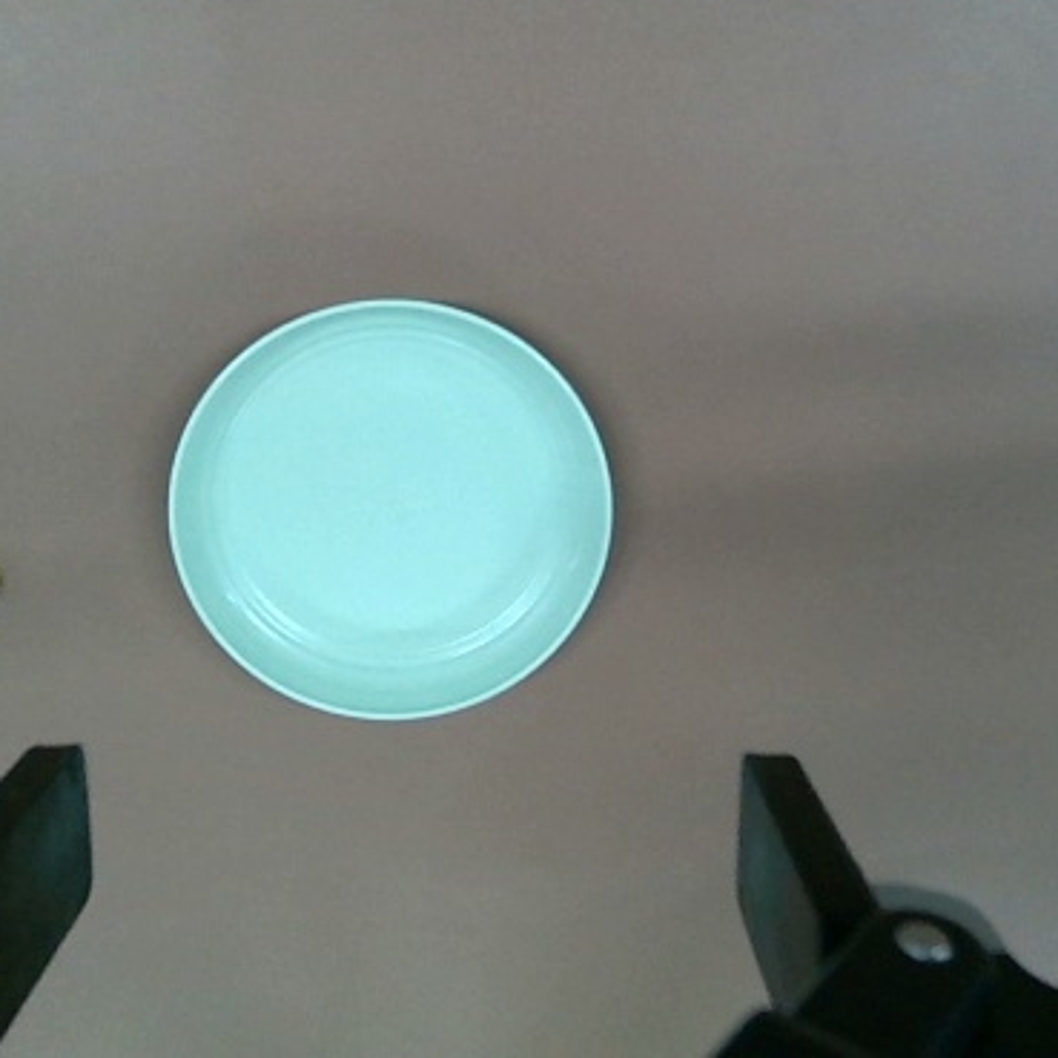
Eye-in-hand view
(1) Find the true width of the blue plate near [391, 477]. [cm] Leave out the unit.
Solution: 19.9
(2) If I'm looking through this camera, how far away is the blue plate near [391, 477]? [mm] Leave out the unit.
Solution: 518
